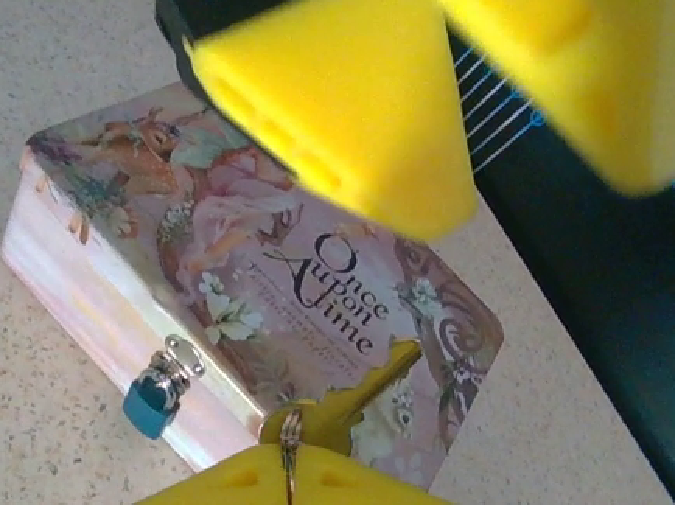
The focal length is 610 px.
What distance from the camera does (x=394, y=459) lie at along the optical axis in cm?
28.3

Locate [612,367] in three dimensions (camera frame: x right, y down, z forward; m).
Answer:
(0.256, 0.108, 0.594)

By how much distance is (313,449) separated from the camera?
0.088 meters

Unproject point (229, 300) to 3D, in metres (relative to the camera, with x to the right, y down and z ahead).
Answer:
(-0.050, 0.022, 0.279)

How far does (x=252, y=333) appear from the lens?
0.906 feet

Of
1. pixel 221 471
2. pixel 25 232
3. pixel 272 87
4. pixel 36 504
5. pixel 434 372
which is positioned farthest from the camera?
pixel 434 372

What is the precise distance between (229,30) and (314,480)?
3.28 inches

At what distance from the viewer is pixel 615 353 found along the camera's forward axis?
59.3 centimetres

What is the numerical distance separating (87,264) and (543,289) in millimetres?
490

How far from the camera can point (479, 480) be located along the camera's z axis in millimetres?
426

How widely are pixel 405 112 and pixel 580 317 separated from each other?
54.2 cm

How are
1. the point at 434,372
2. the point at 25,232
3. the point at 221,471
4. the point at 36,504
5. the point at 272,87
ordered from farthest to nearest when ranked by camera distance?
the point at 434,372 → the point at 25,232 → the point at 36,504 → the point at 272,87 → the point at 221,471

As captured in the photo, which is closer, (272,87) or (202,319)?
(272,87)

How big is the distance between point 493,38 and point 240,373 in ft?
0.715

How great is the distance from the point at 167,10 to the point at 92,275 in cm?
18.0

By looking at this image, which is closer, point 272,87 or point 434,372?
point 272,87

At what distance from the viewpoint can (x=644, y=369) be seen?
575 millimetres

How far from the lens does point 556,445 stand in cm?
49.4

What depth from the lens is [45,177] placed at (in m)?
0.257

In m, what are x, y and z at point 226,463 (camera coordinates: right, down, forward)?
(-0.015, 0.029, 0.082)

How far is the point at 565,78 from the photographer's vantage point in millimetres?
63

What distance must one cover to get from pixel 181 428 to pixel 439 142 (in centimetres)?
22.3

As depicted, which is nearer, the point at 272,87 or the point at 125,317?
the point at 272,87
